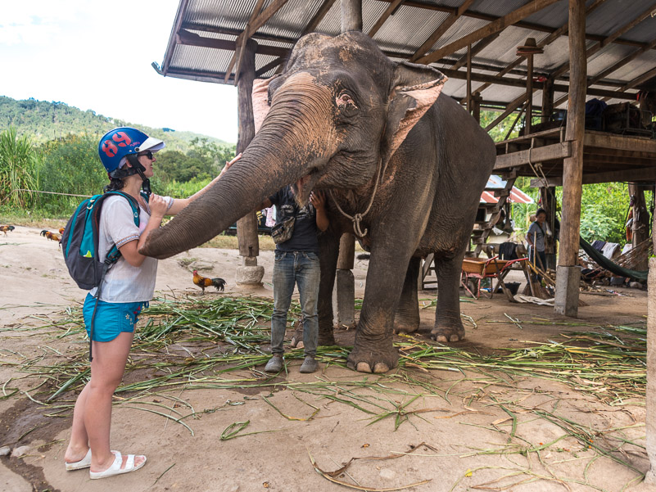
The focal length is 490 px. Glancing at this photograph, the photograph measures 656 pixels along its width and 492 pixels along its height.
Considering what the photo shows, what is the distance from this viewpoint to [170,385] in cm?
339

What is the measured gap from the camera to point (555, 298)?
6867 mm

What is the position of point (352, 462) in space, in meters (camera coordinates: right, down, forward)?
(0.12, 1.07, 2.43)

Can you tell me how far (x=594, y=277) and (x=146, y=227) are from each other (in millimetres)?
11528

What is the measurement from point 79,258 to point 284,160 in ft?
3.74

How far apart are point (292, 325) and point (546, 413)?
2.92 m

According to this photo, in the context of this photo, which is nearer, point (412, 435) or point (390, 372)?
point (412, 435)

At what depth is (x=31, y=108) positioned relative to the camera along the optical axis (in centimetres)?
5590

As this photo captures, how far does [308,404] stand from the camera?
310cm

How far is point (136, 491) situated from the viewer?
2.16 metres

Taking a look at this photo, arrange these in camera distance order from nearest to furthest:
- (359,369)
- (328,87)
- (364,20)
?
(328,87), (359,369), (364,20)

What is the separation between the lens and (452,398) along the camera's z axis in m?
3.35

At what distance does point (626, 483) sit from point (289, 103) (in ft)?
8.69

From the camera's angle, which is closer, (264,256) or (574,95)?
(574,95)

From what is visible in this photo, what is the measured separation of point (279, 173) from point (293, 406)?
4.78 feet

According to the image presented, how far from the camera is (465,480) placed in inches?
91.3

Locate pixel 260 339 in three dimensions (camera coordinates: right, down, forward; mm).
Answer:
(-635, 883, 4631)

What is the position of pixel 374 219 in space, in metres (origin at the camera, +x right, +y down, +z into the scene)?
(0.37, -0.21, 3.84)

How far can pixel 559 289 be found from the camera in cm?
680

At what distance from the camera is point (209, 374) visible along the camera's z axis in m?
3.64

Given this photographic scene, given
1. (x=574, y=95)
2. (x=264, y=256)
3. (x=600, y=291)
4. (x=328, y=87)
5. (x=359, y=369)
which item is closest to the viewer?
(x=328, y=87)

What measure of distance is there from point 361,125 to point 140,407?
2.24 m

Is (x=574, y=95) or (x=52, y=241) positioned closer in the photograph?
(x=574, y=95)
